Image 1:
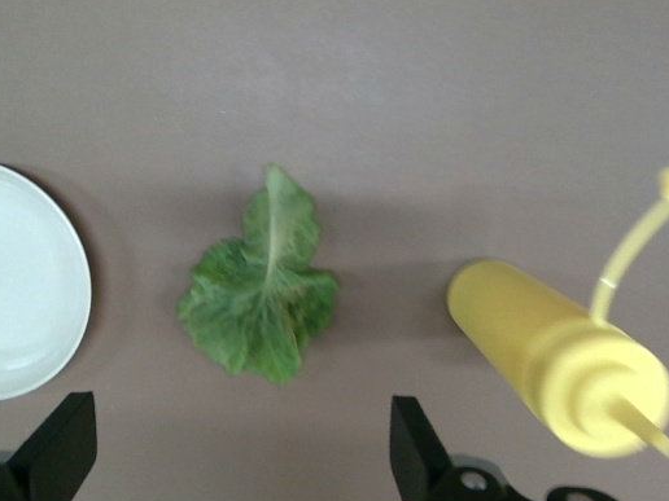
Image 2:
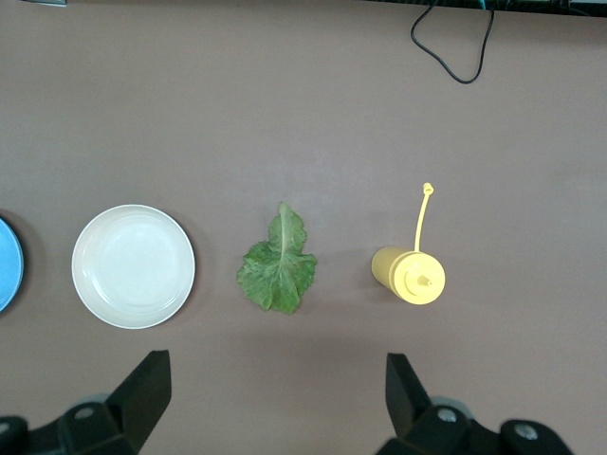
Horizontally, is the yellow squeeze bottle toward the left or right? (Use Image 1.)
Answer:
right
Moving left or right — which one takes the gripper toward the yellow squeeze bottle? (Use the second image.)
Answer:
right
